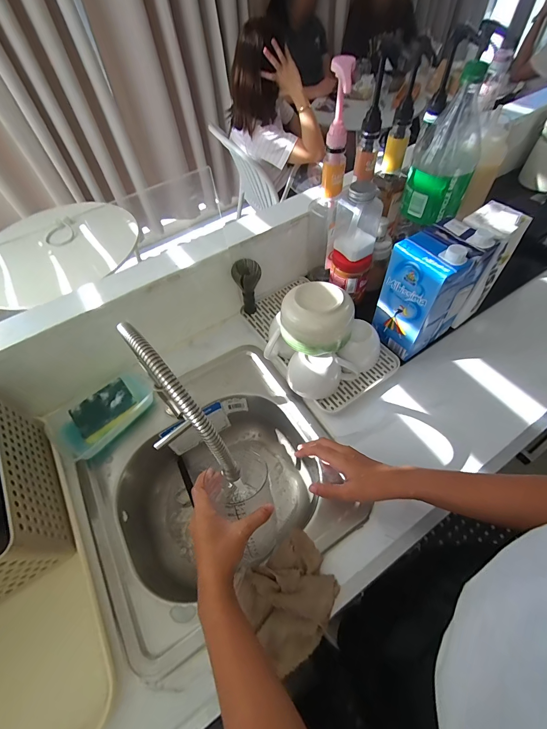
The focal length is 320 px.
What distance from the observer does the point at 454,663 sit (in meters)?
0.260

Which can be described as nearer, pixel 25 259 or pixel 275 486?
pixel 275 486

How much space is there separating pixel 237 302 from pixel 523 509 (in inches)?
21.35

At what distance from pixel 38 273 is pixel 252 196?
3.073 feet

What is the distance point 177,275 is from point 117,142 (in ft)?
4.787

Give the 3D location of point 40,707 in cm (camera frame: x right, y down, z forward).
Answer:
(-33.6, 49.6, 45.9)

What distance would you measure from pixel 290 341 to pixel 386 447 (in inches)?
9.06

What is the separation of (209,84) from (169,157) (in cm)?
38.3

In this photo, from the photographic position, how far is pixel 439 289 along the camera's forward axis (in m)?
0.444

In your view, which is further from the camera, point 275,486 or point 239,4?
point 239,4

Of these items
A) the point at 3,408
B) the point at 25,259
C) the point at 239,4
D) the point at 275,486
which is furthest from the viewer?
the point at 239,4

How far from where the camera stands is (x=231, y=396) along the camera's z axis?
576mm

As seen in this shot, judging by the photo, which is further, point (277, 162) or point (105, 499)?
point (277, 162)

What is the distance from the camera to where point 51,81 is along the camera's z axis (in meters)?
1.250

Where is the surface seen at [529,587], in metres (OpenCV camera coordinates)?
(0.182, 0.159, 0.226)

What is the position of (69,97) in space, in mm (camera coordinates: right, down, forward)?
(-846, -1108, 1317)

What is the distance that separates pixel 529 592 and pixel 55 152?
1.956m

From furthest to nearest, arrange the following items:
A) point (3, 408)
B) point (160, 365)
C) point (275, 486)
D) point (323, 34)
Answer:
point (323, 34) → point (275, 486) → point (3, 408) → point (160, 365)

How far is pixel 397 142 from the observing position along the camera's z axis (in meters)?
0.542

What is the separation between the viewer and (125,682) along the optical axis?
1.219 feet

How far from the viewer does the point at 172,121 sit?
5.234 feet

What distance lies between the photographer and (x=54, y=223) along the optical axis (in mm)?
1130

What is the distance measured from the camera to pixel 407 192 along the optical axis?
0.554 metres
